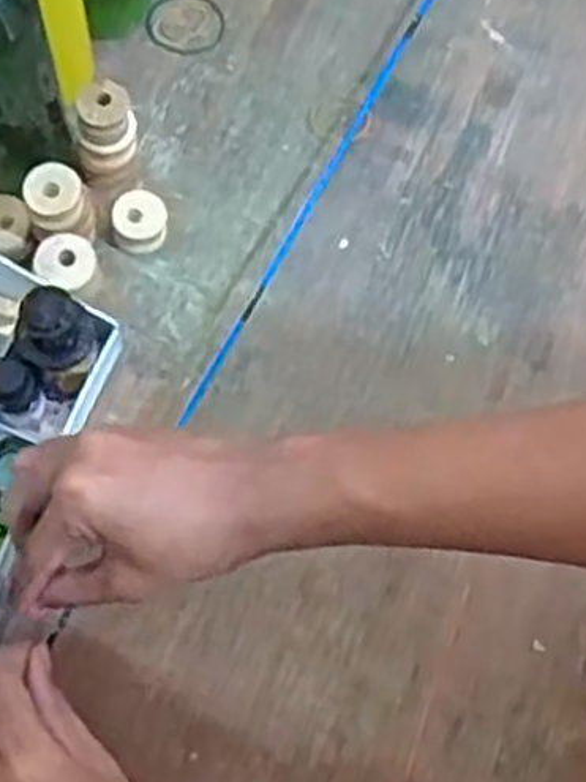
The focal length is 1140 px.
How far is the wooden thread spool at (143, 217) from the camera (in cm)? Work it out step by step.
Edge pixels: (139, 187), (139, 255)
Real span ≈ 3.8 cm
Apparent span = 255 − 187 = 68 px
Distance from the camera = focal length × real span ÷ apparent span = 1140 × 3.8 ÷ 68 = 63.7 cm
